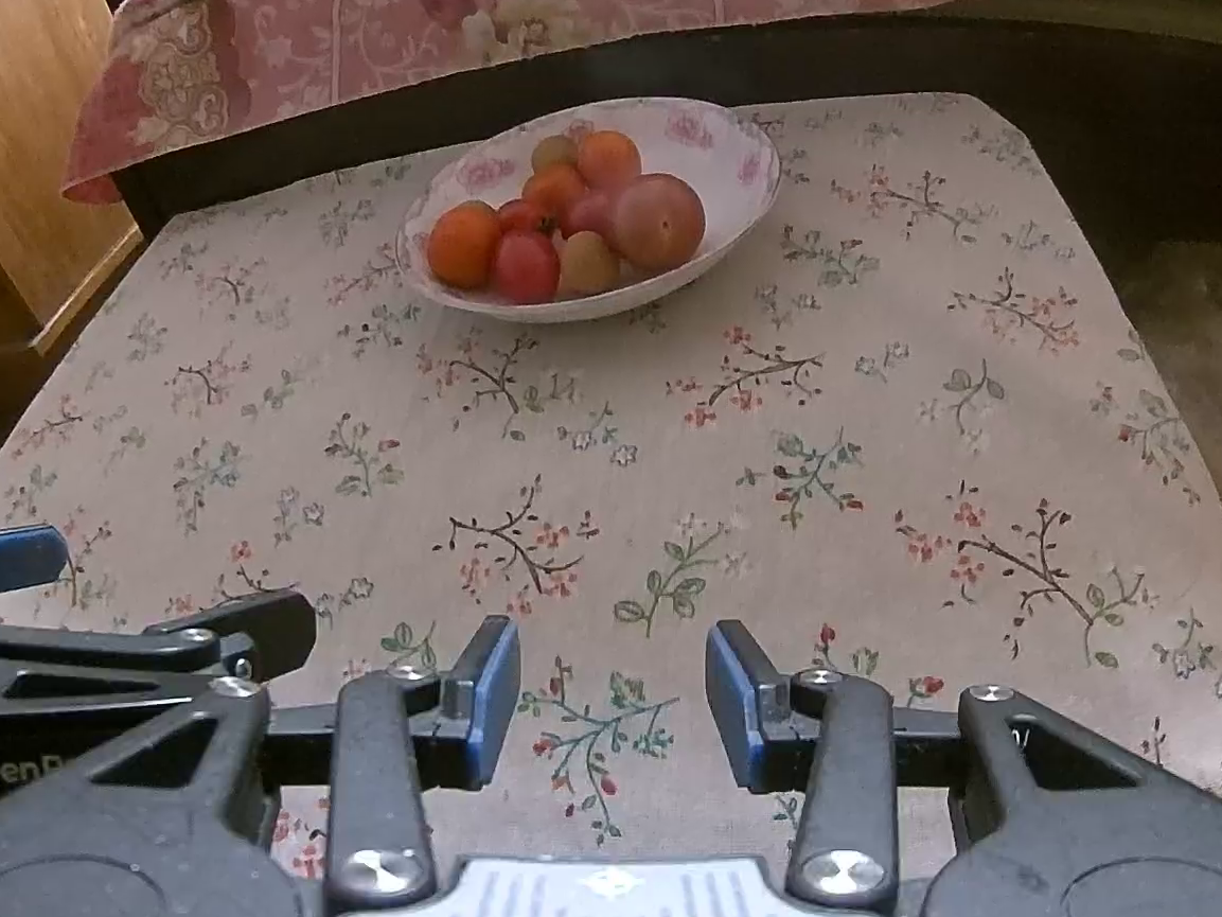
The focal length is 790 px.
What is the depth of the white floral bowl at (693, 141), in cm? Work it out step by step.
True span ≈ 17.9 cm
Edges: (400, 264), (778, 159)
Span in the image = sqrt((778 - 400)^2 + (264 - 159)^2) = 392 px
Distance = focal length * true span / span in the image = 790 * 17.9 / 392 = 36.1 cm
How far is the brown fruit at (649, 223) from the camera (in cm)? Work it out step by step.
True span ≈ 3.8 cm
Edges: (613, 223), (705, 223)
Span in the image = 705 - 613 = 92 px
Distance = focal length * true span / span in the image = 790 * 3.8 / 92 = 32.6 cm
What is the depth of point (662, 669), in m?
0.23
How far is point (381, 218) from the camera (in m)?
0.45
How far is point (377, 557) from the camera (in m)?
0.28
